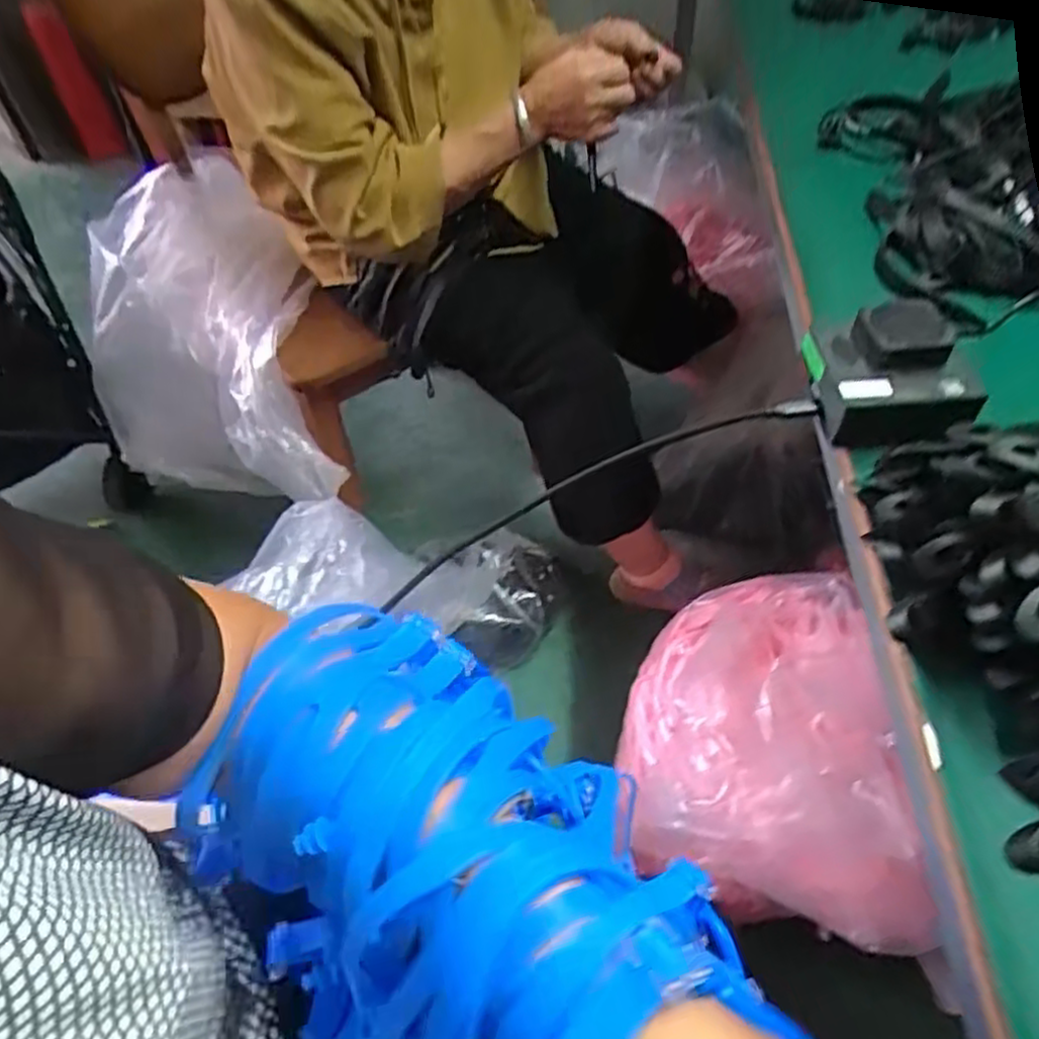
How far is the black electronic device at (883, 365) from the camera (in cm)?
40.9
